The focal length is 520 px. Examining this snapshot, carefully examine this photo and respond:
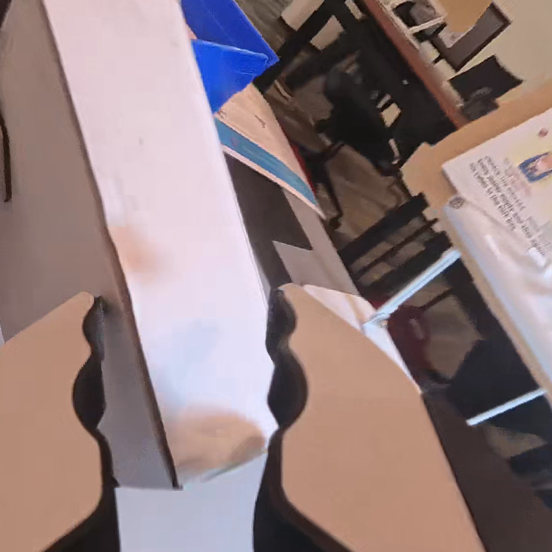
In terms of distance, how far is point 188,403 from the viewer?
134 mm

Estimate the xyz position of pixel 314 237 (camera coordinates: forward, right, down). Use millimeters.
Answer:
(673, 39, -43)

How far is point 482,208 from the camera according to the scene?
500 millimetres

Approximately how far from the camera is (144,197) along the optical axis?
0.145 m

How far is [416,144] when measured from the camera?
259.6cm

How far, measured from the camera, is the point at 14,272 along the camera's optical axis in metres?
0.177

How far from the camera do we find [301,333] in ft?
0.362

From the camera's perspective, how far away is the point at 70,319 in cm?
10.8

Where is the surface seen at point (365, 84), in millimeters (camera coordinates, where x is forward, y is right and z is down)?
(4406, 631, -1452)

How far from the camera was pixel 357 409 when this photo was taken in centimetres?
9.1

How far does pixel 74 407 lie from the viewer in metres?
0.085
